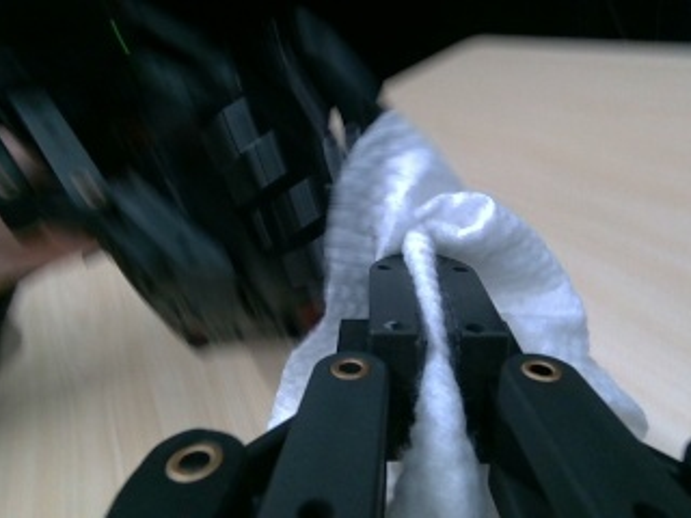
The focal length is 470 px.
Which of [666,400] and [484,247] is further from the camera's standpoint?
[666,400]

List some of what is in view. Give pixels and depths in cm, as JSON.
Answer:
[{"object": "white wipe", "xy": [476, 229], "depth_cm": 11.8}]

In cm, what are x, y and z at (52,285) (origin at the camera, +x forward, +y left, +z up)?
(44.4, 26.8, -2.5)

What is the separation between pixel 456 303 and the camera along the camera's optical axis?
8.3cm

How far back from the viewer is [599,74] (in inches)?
15.97

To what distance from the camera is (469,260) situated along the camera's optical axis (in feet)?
0.395

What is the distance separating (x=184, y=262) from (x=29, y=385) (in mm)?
286

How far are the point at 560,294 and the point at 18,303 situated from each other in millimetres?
477

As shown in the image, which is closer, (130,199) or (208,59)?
(130,199)

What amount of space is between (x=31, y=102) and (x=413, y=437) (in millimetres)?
145

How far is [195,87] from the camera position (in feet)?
0.526

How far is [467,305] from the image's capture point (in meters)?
0.082

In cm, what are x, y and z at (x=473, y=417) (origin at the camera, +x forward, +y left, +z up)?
(7.6, -2.1, -2.6)

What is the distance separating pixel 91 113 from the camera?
167 mm

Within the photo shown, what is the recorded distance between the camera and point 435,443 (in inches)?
2.82

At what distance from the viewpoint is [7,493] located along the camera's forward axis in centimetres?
25.7

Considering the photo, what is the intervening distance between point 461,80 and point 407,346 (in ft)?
1.617

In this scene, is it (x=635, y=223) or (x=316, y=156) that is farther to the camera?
(x=635, y=223)
